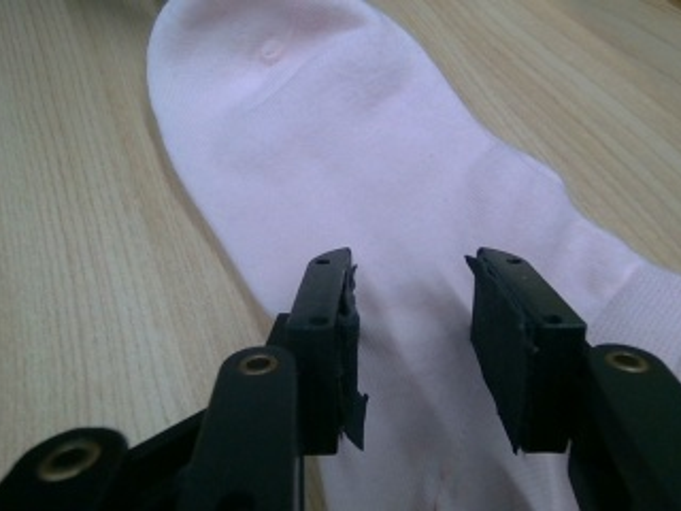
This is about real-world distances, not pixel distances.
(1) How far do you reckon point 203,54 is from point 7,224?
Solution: 7.3 centimeters
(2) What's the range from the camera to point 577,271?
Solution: 11.8 centimeters
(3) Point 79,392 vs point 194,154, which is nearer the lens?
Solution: Point 79,392
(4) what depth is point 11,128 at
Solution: 15.0 centimeters
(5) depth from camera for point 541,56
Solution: 15.9 centimeters
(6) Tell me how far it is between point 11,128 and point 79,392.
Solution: 9.2 centimeters
